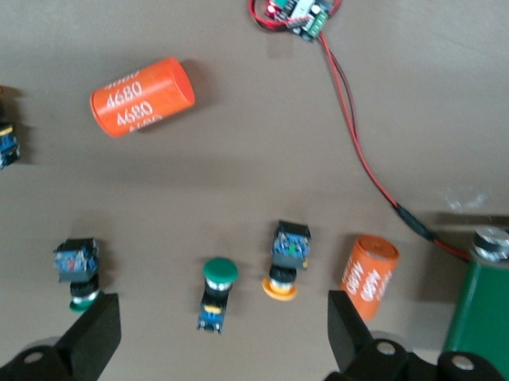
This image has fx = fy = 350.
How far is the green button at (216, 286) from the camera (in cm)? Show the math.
Actual size ~ 8.4 cm
Endpoints: (207, 330), (223, 258)
Size in pixels = sqrt((223 - 207)**2 + (330 - 258)**2) = 74 px
Depth = focal length * actual size / size in pixels = 350 * 8.4 / 74 = 39.7 cm
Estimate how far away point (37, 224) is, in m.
0.40
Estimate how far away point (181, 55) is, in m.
0.33
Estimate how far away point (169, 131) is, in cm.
35.5
